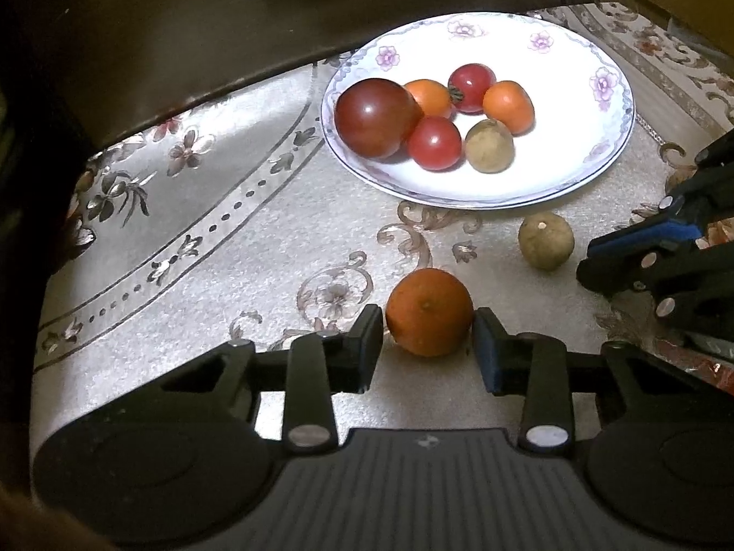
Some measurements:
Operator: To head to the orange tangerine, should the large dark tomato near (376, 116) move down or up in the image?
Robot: Down
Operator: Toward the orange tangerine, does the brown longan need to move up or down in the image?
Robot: Down
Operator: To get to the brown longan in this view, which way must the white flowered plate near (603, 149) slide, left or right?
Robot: Left
